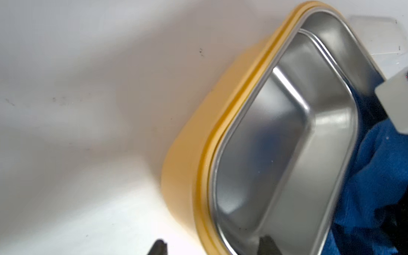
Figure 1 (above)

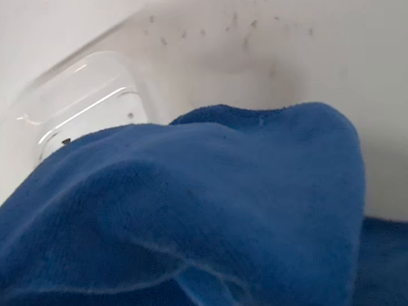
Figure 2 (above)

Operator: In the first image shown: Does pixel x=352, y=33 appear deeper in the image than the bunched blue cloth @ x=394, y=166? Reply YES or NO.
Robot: YES
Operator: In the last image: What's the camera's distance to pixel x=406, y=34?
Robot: 26.5 centimetres
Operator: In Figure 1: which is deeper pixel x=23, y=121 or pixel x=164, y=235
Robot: Pixel x=164, y=235
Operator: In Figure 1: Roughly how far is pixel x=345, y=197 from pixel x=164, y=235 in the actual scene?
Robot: 11.5 centimetres
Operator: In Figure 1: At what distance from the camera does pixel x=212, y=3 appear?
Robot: 18.1 centimetres
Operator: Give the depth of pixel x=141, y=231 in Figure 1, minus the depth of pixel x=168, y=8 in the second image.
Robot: -16.6 centimetres
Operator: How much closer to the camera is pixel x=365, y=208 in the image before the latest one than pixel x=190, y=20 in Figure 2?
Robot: 15.1 centimetres
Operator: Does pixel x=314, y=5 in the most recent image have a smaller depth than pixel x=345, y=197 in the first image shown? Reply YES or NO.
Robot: NO
